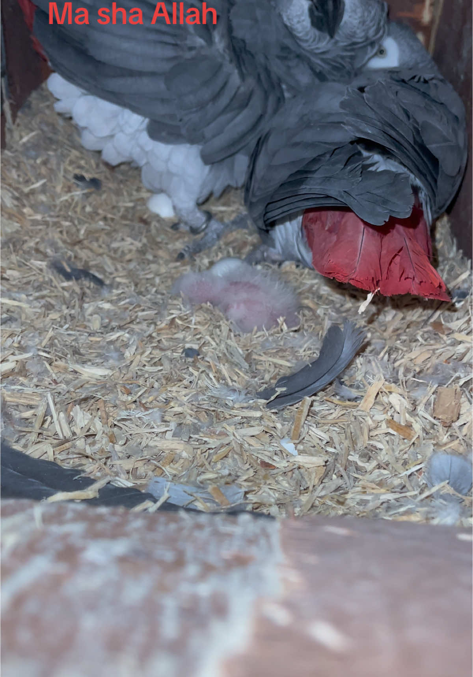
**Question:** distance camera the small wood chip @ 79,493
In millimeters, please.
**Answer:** 357 mm.

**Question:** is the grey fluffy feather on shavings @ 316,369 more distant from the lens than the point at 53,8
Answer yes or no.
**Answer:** No.

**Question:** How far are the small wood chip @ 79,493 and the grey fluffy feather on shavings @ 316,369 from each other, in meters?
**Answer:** 0.139 m.

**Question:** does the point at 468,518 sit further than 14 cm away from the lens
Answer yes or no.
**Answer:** Yes.

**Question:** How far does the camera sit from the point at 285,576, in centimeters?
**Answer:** 26.9 cm.

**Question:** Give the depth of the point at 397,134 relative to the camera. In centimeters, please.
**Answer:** 41.4 cm.

